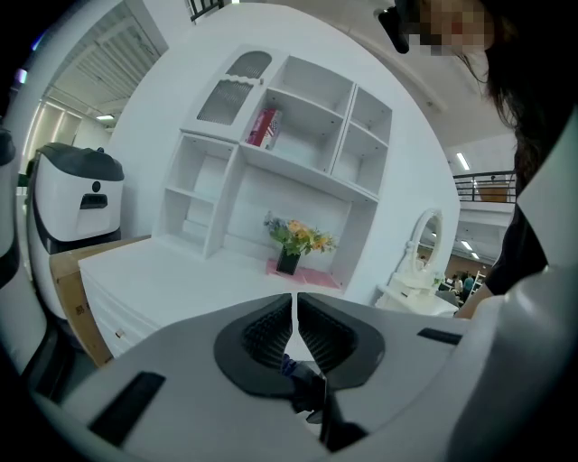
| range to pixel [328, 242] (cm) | 56.1 |
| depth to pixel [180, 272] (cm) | 36.9 |
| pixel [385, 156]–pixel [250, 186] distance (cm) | 76.6 |
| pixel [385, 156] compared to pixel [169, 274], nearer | pixel [169, 274] |
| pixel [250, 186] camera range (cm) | 72.9 |
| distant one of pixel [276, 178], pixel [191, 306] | pixel [276, 178] |
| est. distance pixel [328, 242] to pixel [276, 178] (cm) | 45.9 |
